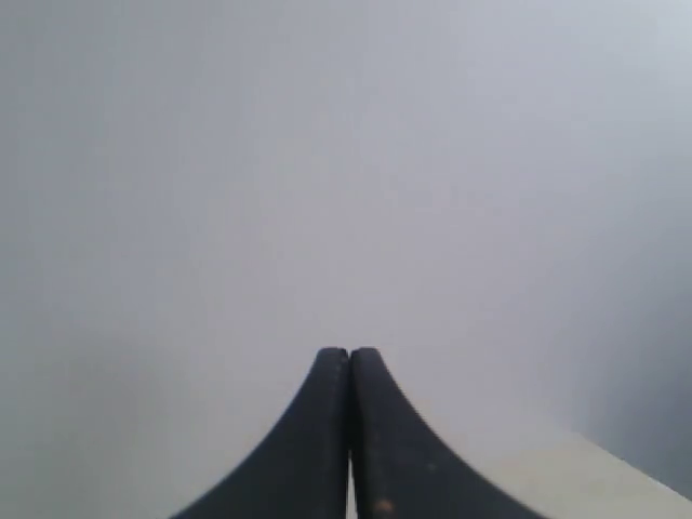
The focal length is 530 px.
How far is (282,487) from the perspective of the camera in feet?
0.219

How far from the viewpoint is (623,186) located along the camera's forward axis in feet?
2.337

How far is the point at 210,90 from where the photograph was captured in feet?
2.013

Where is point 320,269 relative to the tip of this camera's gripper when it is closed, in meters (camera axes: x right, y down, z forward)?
(-0.031, 0.004, 0.538)

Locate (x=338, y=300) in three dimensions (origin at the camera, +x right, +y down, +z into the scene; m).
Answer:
(-0.007, 0.076, 0.666)

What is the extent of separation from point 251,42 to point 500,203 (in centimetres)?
36.3

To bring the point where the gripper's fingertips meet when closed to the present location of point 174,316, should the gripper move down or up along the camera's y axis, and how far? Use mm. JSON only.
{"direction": "down", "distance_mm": 58}

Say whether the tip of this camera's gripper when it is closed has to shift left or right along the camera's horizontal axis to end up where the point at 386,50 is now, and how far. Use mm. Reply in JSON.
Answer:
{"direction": "right", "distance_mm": 49}

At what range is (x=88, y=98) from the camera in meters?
0.594

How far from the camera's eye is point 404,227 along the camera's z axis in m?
0.672

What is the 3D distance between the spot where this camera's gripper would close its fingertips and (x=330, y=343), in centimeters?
55.7

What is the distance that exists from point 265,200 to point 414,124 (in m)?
0.206

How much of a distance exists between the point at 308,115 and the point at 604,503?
0.550 m

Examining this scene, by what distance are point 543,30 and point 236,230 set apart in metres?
0.450

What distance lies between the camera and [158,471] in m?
0.643

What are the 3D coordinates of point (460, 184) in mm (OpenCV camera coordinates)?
(147, -69, 676)

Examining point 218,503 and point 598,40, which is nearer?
point 218,503

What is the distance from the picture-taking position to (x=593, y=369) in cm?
73.8

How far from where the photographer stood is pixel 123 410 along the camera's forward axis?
2.070ft

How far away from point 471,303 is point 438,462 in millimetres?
648

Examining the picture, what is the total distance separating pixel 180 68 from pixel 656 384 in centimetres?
75.2

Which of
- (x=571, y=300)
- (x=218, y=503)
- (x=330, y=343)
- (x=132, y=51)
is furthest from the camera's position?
(x=571, y=300)

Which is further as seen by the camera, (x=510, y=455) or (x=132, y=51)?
(x=510, y=455)

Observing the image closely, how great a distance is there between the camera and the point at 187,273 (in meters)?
0.633

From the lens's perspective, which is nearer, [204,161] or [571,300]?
[204,161]

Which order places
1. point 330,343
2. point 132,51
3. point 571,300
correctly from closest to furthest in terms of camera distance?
1. point 132,51
2. point 330,343
3. point 571,300

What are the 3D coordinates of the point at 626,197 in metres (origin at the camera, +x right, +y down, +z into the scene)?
(0.375, -0.055, 0.715)
